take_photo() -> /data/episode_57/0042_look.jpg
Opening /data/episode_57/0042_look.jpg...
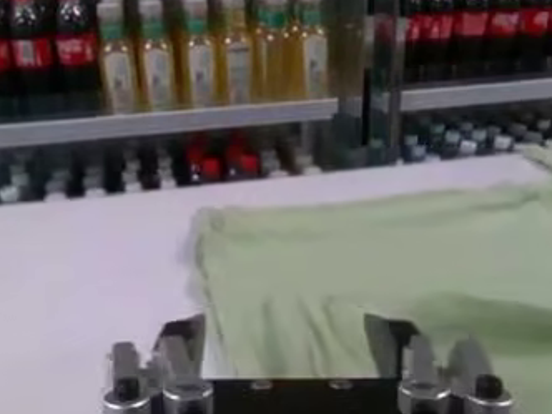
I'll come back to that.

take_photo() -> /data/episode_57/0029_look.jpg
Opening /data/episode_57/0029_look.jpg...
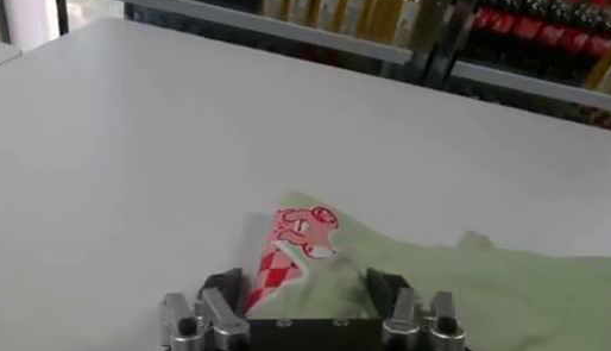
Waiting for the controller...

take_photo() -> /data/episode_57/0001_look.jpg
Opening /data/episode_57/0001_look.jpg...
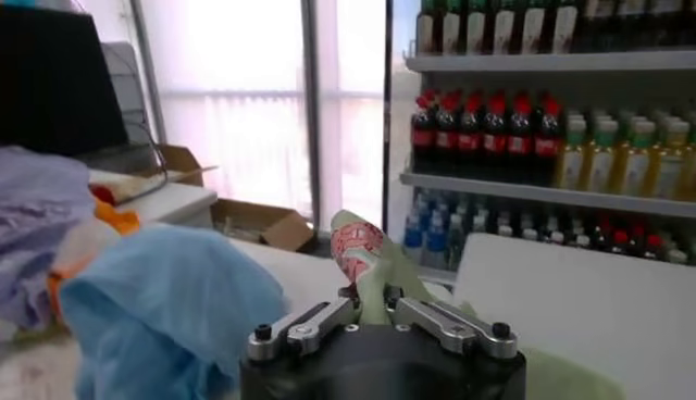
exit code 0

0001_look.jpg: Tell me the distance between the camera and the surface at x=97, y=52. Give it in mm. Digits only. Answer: 912
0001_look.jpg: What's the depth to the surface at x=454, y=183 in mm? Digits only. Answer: 1122
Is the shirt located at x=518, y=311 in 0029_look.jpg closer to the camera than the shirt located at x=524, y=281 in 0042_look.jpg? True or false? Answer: true
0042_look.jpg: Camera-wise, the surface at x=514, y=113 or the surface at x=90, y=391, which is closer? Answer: surface at x=90, y=391
